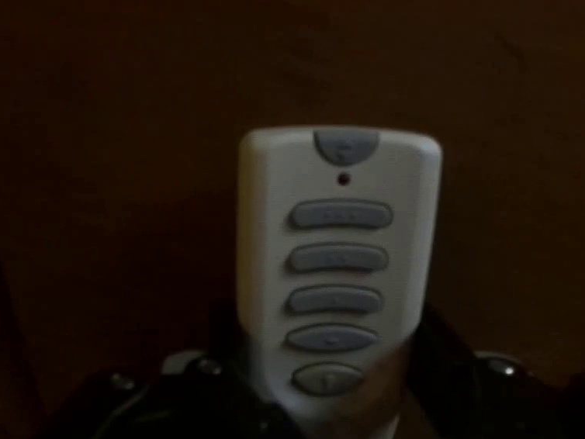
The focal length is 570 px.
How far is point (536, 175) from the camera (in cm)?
17.3
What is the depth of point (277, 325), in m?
0.147
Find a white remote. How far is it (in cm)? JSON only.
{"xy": [341, 233], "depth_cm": 13.9}
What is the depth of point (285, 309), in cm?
14.6
